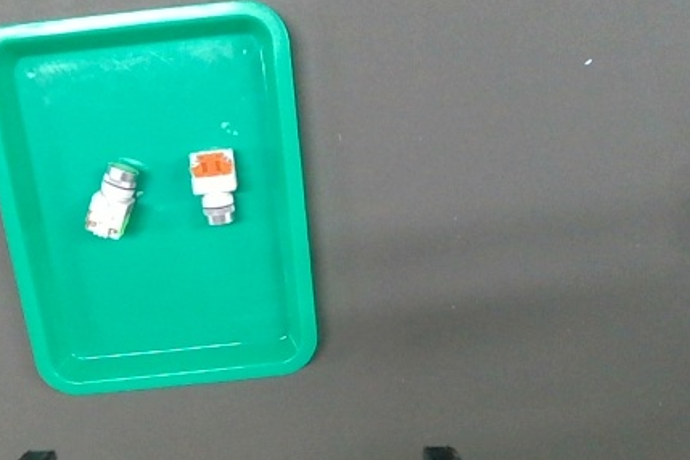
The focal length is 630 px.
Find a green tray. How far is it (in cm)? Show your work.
Position in the image: (179, 303)
Endpoints: (126, 13), (166, 385)
Span in pixels = √((166 - 126)² + (385 - 13)²) = 374 px
True span ≈ 33.1 cm
Depth = focal length · true span / span in pixels = 630 · 33.1 / 374 = 55.8 cm
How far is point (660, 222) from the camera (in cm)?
58.2
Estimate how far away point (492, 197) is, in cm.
57.4
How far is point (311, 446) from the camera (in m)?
0.64
